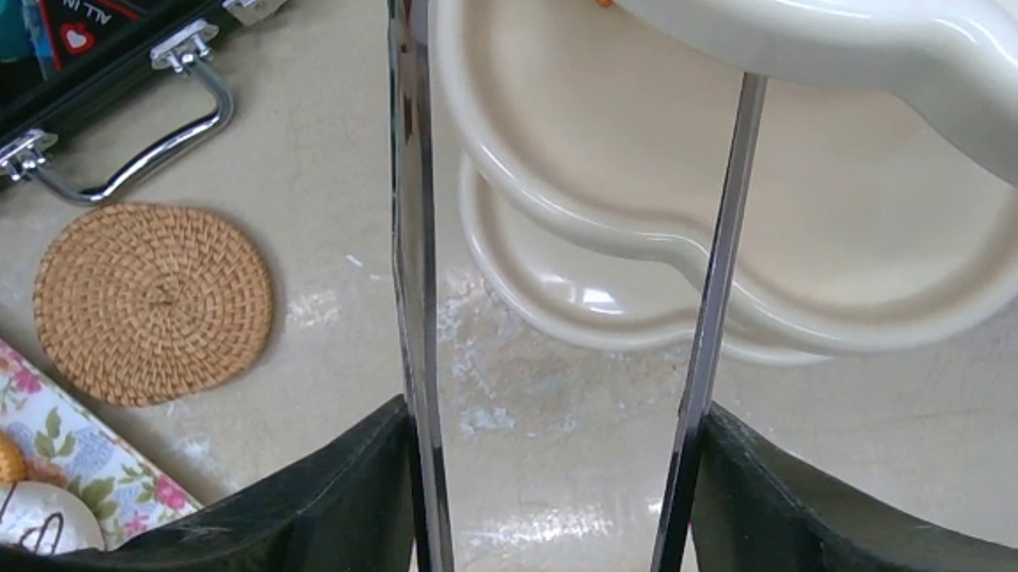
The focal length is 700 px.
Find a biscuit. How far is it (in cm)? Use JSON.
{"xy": [2, 458], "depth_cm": 35.6}
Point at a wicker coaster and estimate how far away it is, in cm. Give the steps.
Location: (151, 290)
Endpoints: (36, 305), (271, 305)
Apparent size = 271 - 36 = 235 px
Actual size ≈ 12.7 cm
Distance from the camera = focal length × actual size / apparent size = 700 × 12.7 / 235 = 37.8 cm
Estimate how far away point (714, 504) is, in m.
0.12
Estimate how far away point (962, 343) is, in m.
0.37
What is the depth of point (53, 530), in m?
0.34
